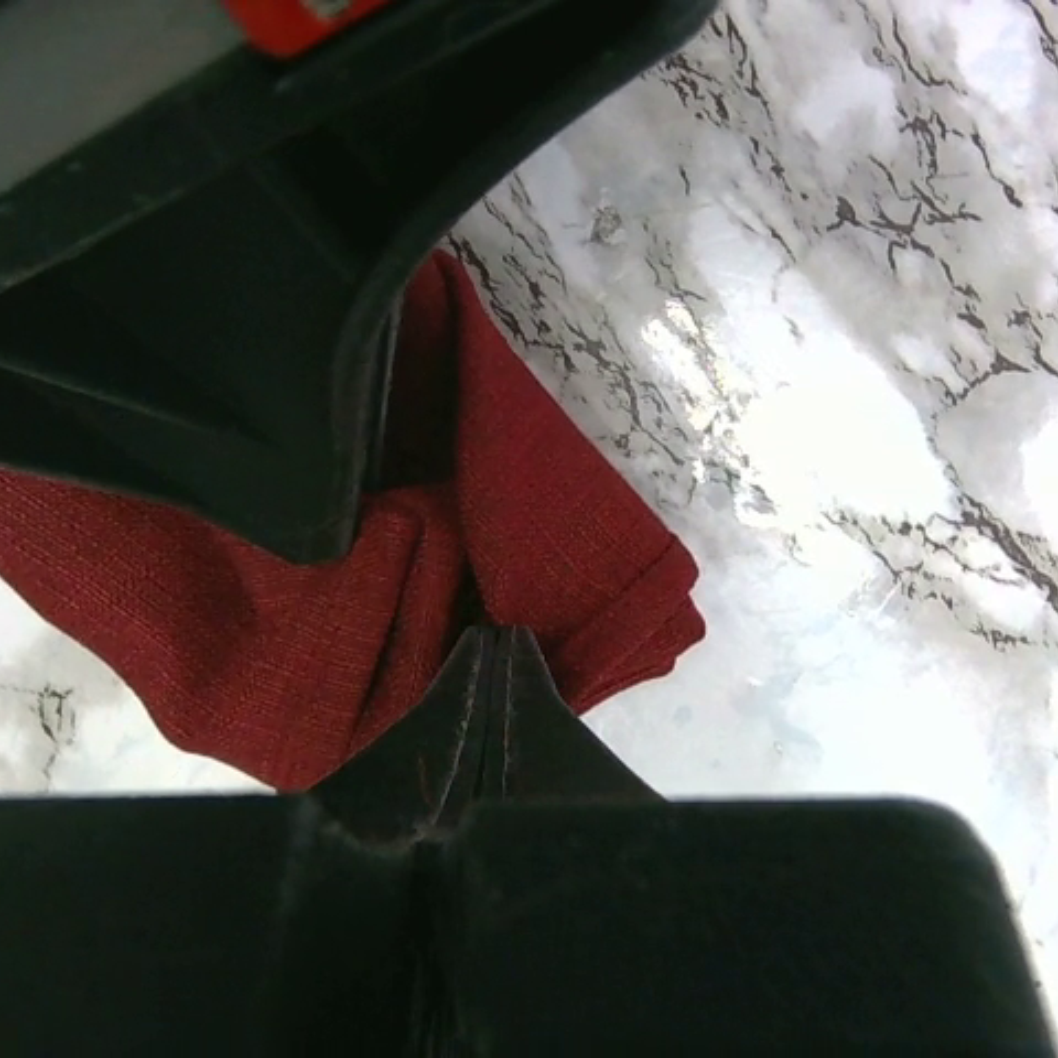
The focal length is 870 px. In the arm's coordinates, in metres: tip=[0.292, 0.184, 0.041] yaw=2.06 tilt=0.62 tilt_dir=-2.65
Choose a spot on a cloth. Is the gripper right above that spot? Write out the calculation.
Cloth: pixel (272, 666)
Where the gripper would land: (505, 596)
Offset right in the picture ≈ -0.039 m
Offset up in the picture ≈ -0.004 m
Picture right, in the arm's axes = (cos(yaw), sin(yaw)) = (cos(2.06), sin(2.06)) = (-0.470, 0.883)
Picture up, in the arm's axes = (-sin(yaw), cos(yaw)) = (-0.883, -0.470)
Move = offset right × picture right + offset up × picture up = -0.039 × (-0.470, 0.883) + (-0.004) × (-0.883, -0.470) = (0.022, -0.033) m
New position = tip + move = (0.292, 0.184) + (0.022, -0.033) = (0.314, 0.151) m
Distance to move = √(0.022² + (-0.033)²) = 0.040 m
Lined up (within 0.02 m)? 0.040 ≥ 0.02, so no
